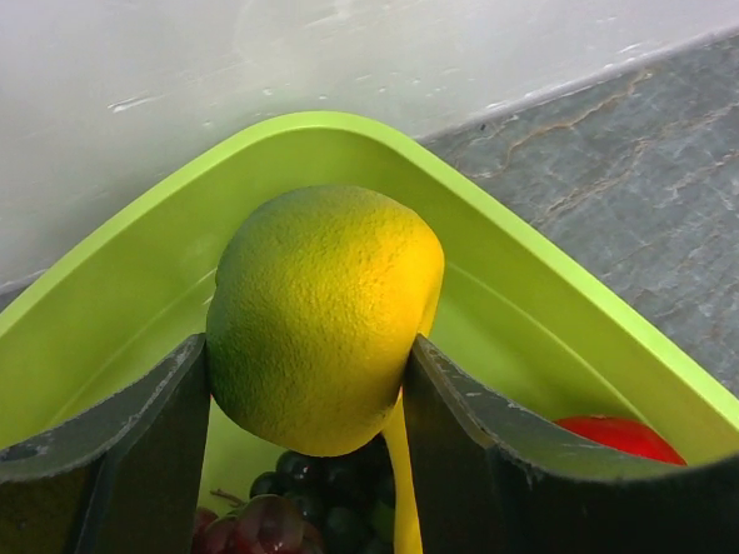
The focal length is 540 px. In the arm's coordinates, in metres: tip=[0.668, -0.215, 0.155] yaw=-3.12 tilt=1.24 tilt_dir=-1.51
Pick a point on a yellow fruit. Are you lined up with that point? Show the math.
Yellow fruit: at (331, 263)
Going straight down, the gripper lands at: (309, 347)
Error right in the picture ~ 0.009 m
Error up in the picture ~ 0.013 m
Picture right, in the arm's axes = (cos(yaw), sin(yaw)) = (cos(-3.12), sin(-3.12)) = (-1.000, -0.022)
Picture up, in the arm's axes = (-sin(yaw), cos(yaw)) = (0.022, -1.000)
Move = error right * picture right + error up * picture up = 0.009 * (-1.000, -0.022) + 0.013 * (0.022, -1.000) = (-0.009, -0.013) m
Target = tip + move = (0.668, -0.215) + (-0.009, -0.013) = (0.659, -0.228) m
Length of the move = sqrt((-0.009)**2 + (-0.013)**2) = 0.016 m
Lined up (within 0.02 m)? 0.016 < 0.02, so yes
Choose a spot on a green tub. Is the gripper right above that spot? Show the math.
Green tub: at (538, 329)
Going straight down, the gripper lands at: (309, 347)
Error right in the picture ~ 0.088 m
Error up in the picture ~ 0.025 m
Picture right, in the arm's axes = (cos(yaw), sin(yaw)) = (cos(-3.12), sin(-3.12)) = (-1.000, -0.022)
Picture up, in the arm's axes = (-sin(yaw), cos(yaw)) = (0.022, -1.000)
Move = error right * picture right + error up * picture up = 0.088 * (-1.000, -0.022) + 0.025 * (0.022, -1.000) = (-0.087, -0.027) m
Target = tip + move = (0.668, -0.215) + (-0.087, -0.027) = (0.581, -0.242) m
Length of the move = sqrt((-0.087)**2 + (-0.027)**2) = 0.091 m
Lined up (within 0.02 m)? 0.091 >= 0.02, so no
